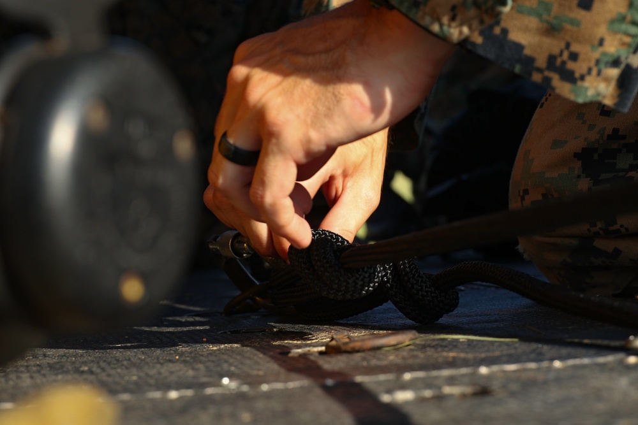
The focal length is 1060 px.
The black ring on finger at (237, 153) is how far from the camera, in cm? approximately 56.8 centimetres
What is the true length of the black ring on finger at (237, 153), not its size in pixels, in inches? approximately 0.9 inches
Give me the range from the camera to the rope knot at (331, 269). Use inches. approximately 22.8 inches
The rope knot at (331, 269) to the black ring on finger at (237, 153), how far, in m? approximately 0.081 metres
